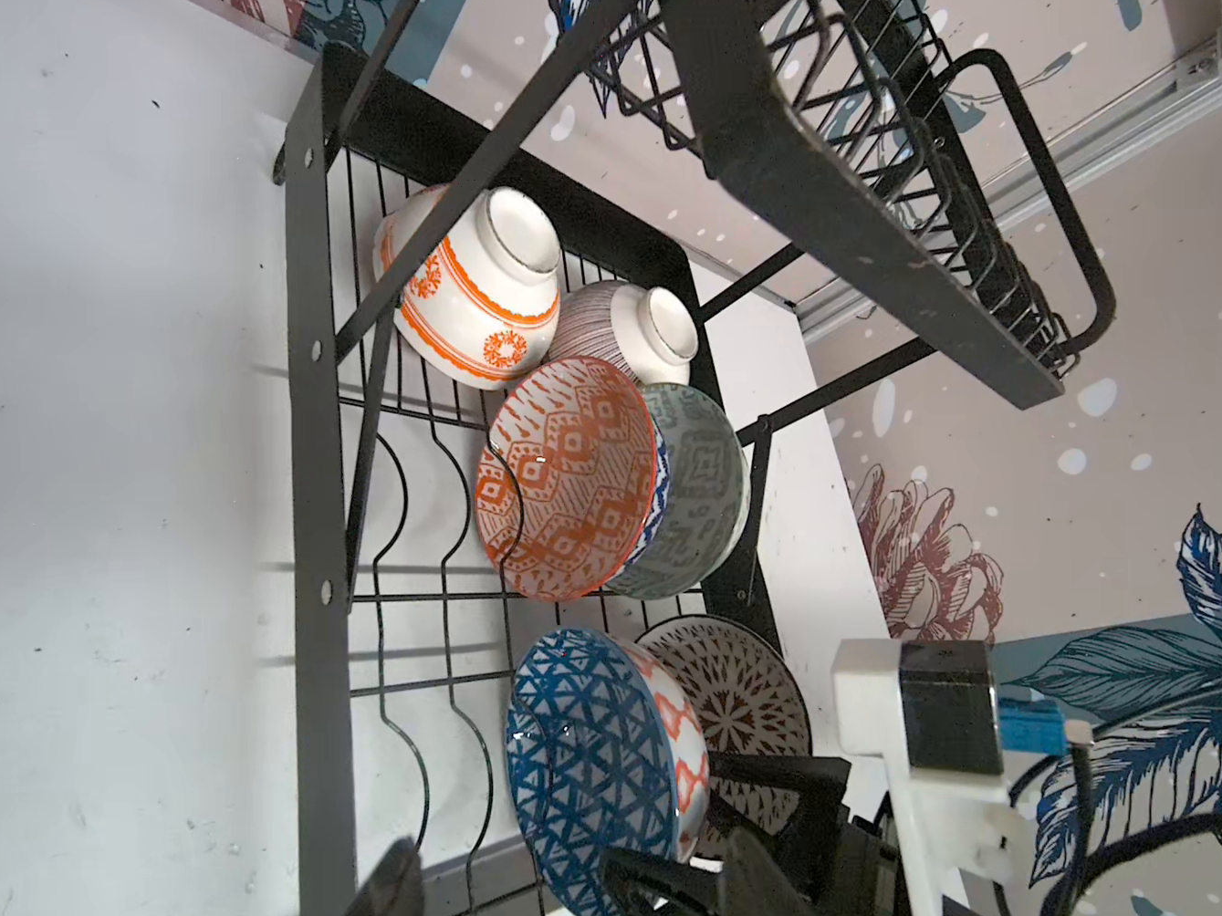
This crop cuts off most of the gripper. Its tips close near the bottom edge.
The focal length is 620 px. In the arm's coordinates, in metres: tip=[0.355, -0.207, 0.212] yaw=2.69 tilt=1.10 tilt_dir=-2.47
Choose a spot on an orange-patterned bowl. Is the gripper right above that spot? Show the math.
Orange-patterned bowl: at (569, 460)
Going straight down, the gripper lands at: (215, 853)
Offset right in the picture ≈ 0.130 m
Offset up in the picture ≈ 0.185 m
Picture right, in the arm's axes = (cos(yaw), sin(yaw)) = (cos(2.69), sin(2.69)) = (-0.900, 0.436)
Picture up, in the arm's axes = (-sin(yaw), cos(yaw)) = (-0.436, -0.900)
Move = offset right × picture right + offset up × picture up = 0.130 × (-0.900, 0.436) + 0.185 × (-0.436, -0.900) = (-0.198, -0.110) m
Goal = tip + move = (0.355, -0.207) + (-0.198, -0.110) = (0.157, -0.317) m
Distance to move = √((-0.198)² + (-0.110)²) = 0.227 m
Lined up (within 0.02 m)? 0.227 ≥ 0.02, so no
